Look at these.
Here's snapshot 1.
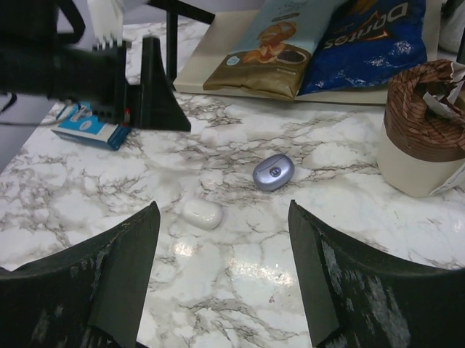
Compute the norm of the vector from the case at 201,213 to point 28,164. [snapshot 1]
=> 47.9 cm
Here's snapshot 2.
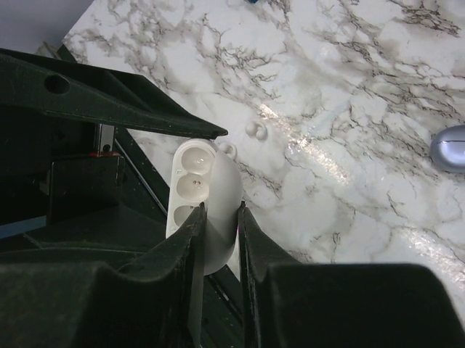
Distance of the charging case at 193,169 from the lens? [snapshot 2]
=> 14.5 cm
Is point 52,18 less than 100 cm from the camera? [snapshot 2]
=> yep
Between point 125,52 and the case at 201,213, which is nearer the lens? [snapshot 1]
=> point 125,52
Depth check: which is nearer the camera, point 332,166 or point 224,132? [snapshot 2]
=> point 224,132
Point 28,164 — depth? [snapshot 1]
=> 64.8 cm
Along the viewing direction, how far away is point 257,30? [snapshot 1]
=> 56.9 cm
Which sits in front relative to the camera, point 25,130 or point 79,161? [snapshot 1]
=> point 79,161
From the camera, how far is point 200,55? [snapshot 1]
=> 61.5 cm
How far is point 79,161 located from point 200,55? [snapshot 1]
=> 34.5 cm
